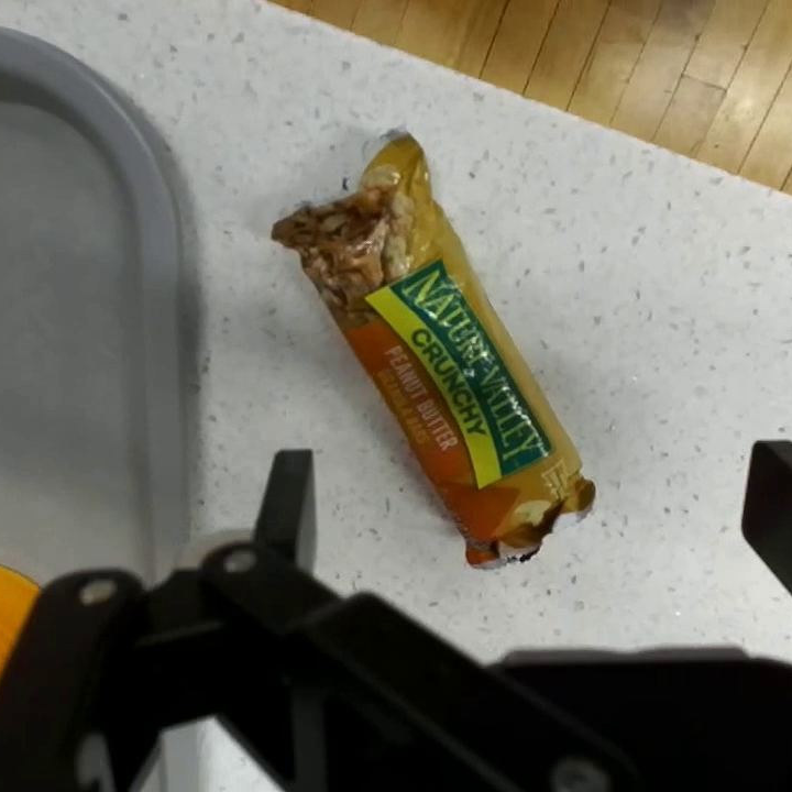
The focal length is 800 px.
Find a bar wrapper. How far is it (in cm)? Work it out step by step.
Location: (375, 243)
Endpoints: (349, 196), (549, 529)
Size in pixels = sqrt((549 - 349)^2 + (529 - 196)^2) = 388 px
Actual size ≈ 11.4 cm
Distance from the camera = focal length * actual size / size in pixels = 800 * 11.4 / 388 = 23.5 cm
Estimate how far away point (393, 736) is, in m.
0.081
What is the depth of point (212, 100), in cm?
23.4
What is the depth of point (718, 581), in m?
0.263
